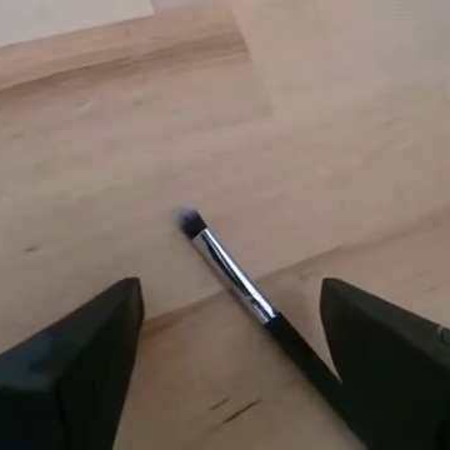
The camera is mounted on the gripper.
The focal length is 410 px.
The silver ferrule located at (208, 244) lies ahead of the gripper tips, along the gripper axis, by 1cm.
